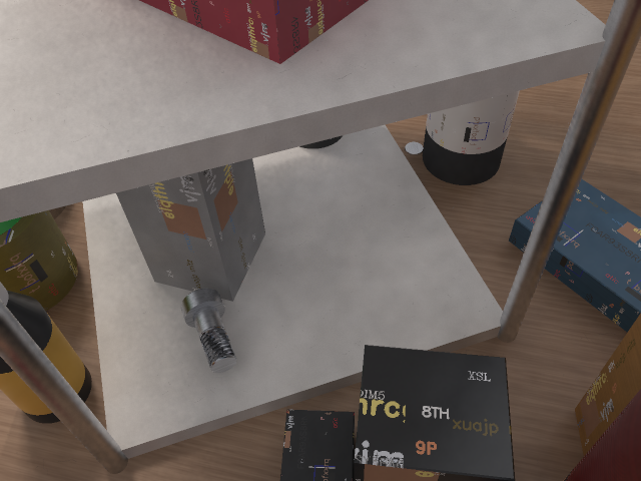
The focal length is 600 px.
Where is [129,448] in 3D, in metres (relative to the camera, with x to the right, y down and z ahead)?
(-0.129, 0.141, 0.405)

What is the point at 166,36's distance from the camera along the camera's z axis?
283mm

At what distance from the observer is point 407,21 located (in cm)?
28.2

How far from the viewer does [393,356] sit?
32.5cm

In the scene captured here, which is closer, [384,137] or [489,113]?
[489,113]

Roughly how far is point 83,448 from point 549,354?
347mm

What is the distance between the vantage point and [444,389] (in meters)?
0.31

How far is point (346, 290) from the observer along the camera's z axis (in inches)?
18.84

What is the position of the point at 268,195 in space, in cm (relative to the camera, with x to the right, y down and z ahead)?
(-4.7, -4.1, 54.8)

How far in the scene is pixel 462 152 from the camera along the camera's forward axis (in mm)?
539

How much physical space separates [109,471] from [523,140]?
0.48 meters

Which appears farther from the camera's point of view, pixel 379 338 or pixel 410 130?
pixel 410 130

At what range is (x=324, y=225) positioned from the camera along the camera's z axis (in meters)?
0.52

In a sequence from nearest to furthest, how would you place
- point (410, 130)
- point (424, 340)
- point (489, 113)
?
point (424, 340), point (489, 113), point (410, 130)

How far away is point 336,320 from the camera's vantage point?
1.513ft

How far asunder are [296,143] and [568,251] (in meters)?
0.31

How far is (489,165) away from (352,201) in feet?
0.44

